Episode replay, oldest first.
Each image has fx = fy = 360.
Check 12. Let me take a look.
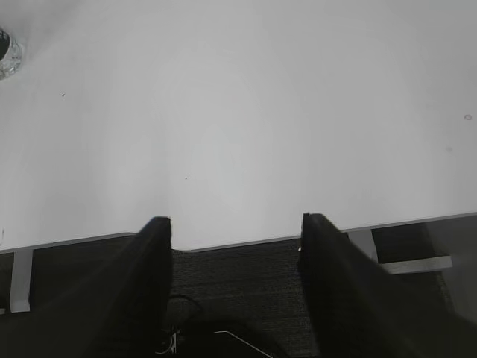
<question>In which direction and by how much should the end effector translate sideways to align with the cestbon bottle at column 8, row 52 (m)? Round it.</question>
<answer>left 0.24</answer>
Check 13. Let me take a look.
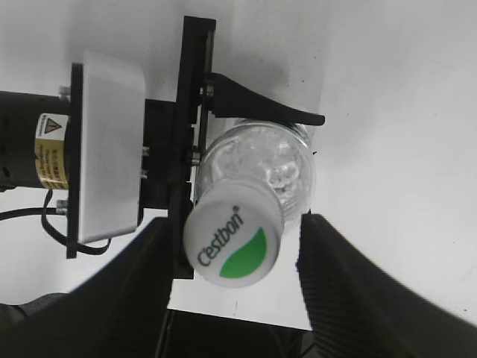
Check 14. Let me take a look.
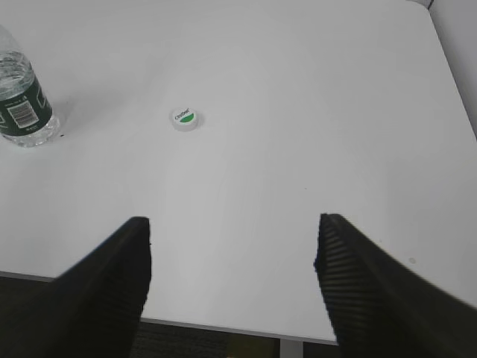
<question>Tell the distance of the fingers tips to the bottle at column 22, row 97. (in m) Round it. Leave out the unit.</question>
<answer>0.33</answer>
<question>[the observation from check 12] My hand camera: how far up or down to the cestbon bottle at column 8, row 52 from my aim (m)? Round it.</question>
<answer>up 0.02</answer>
